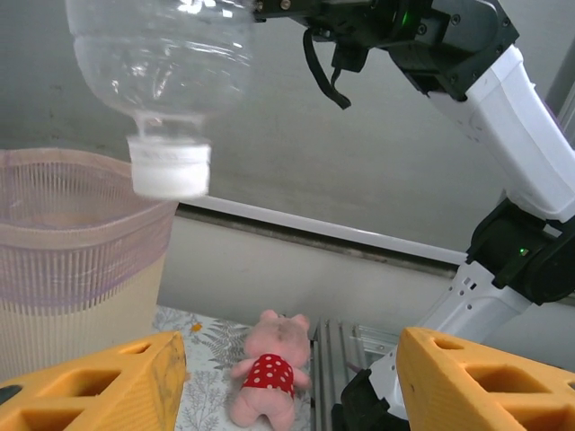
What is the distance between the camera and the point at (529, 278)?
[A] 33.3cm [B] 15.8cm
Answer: [A]
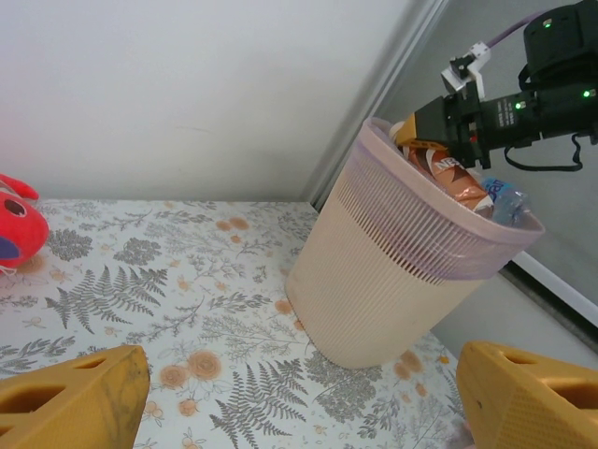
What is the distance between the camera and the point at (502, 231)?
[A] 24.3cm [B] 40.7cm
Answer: [B]
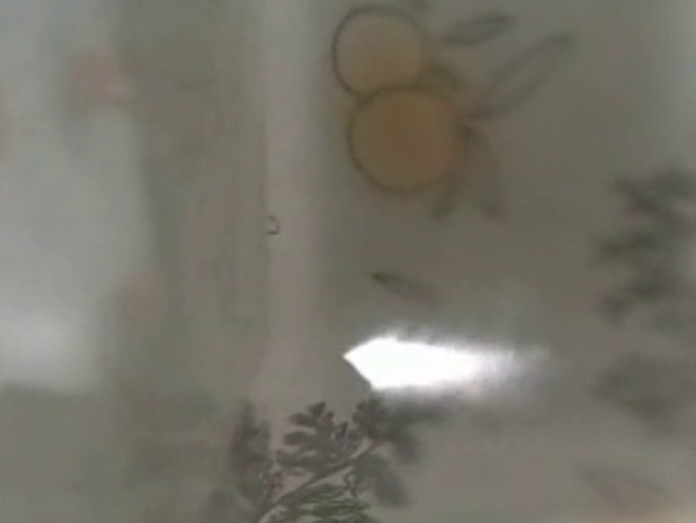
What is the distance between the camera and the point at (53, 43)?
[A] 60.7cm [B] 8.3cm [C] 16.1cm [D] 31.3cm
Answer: [B]
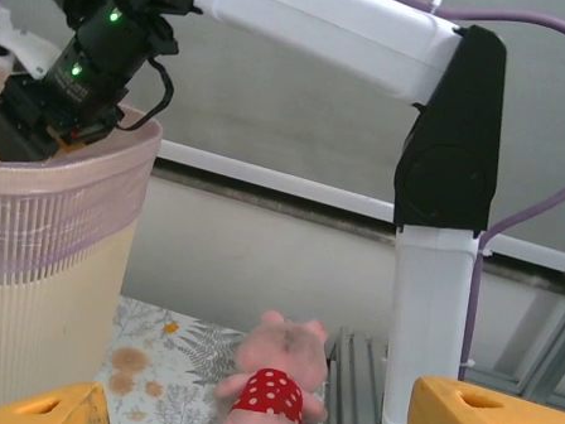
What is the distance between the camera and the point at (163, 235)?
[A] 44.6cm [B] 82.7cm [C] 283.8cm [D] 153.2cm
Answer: [B]
